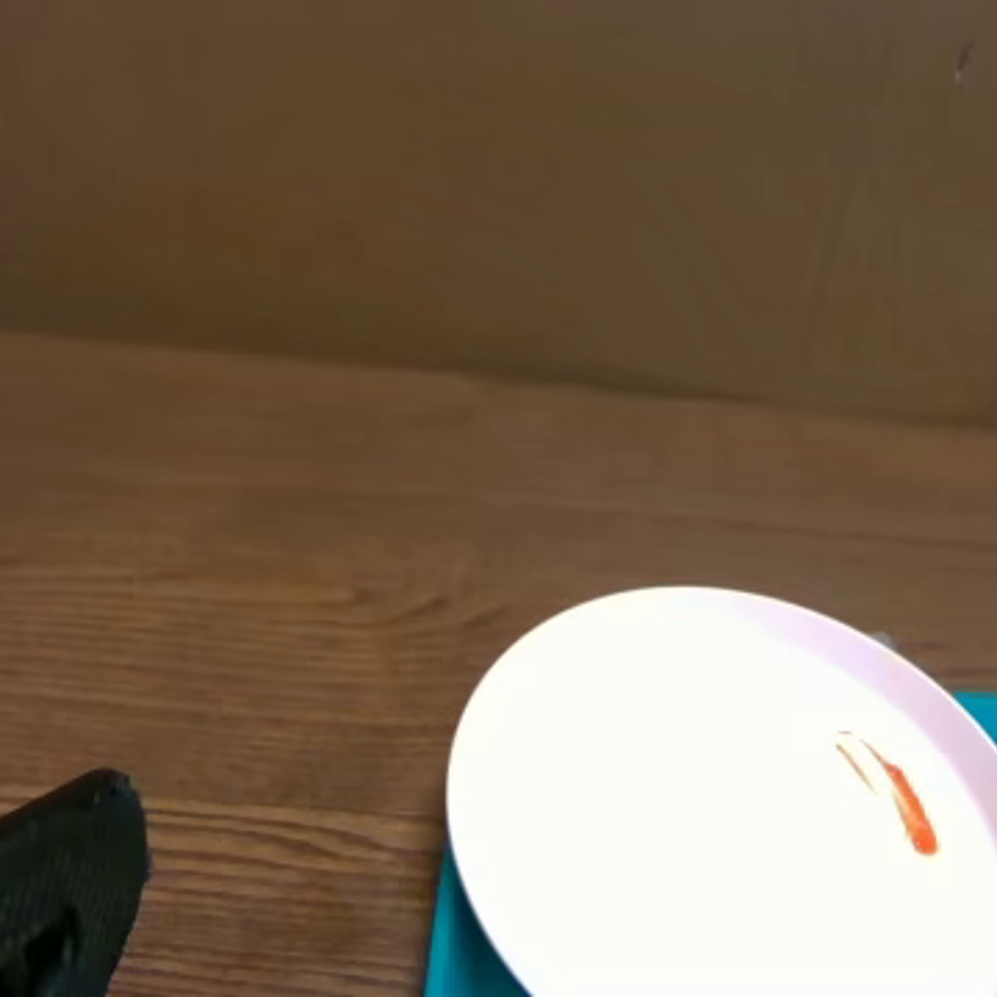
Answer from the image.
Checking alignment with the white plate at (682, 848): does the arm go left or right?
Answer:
Right
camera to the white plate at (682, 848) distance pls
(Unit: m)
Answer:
~0.292 m
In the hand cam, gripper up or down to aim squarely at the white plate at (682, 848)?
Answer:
Down
